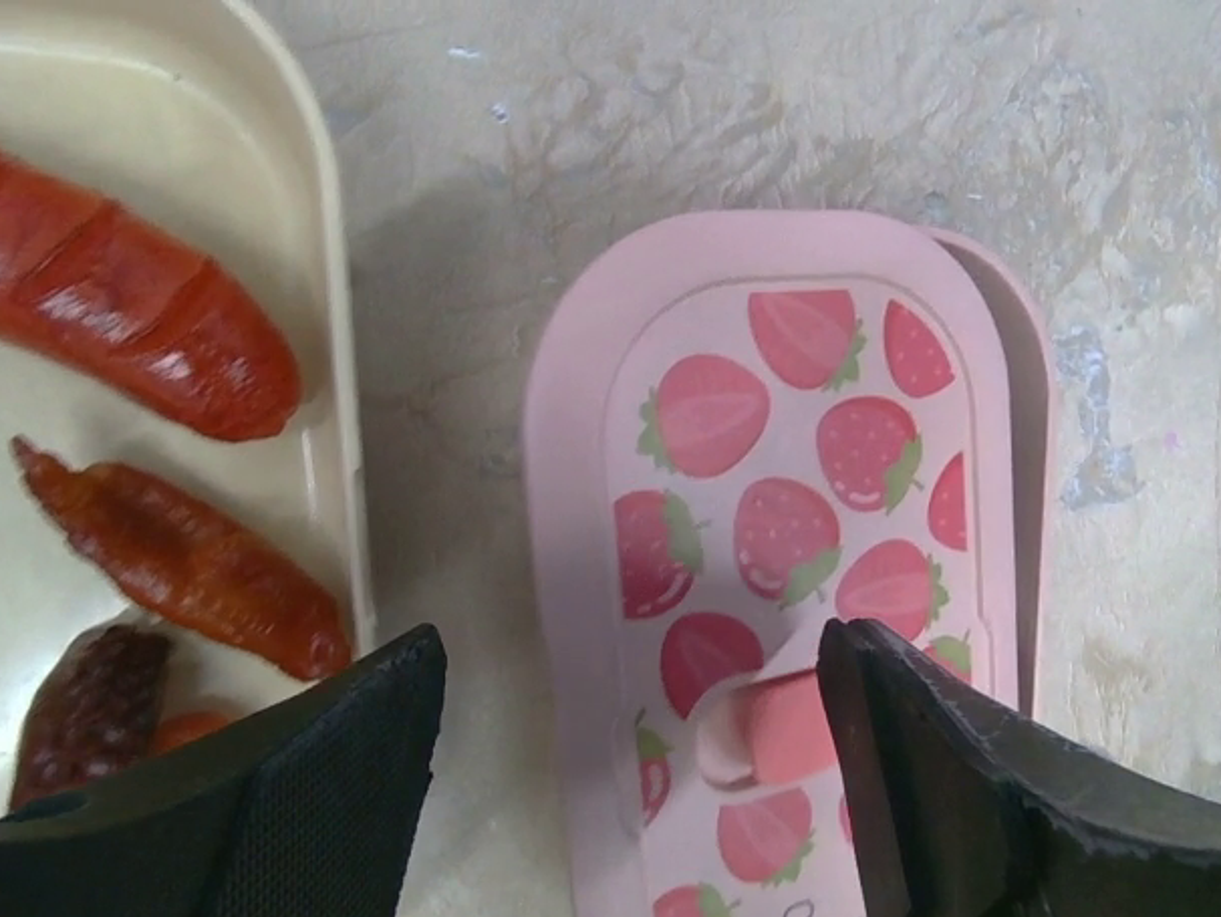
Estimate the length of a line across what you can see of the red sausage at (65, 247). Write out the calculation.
Real size ≈ 2.6 cm
Endpoints: (26, 345), (89, 190)
Size in pixels = √((89 - 26)² + (345 - 190)²) = 167 px
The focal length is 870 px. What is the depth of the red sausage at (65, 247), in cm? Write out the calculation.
Distance = focal length × real size / size in pixels = 870 × 2.6 / 167 = 13.5 cm
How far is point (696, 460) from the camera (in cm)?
14.9
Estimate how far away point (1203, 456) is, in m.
0.278
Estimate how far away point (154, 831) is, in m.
0.066
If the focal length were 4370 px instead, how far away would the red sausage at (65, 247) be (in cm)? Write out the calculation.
Distance = focal length × real size / size in pixels = 4370 × 2.6 / 167 = 68.0 cm
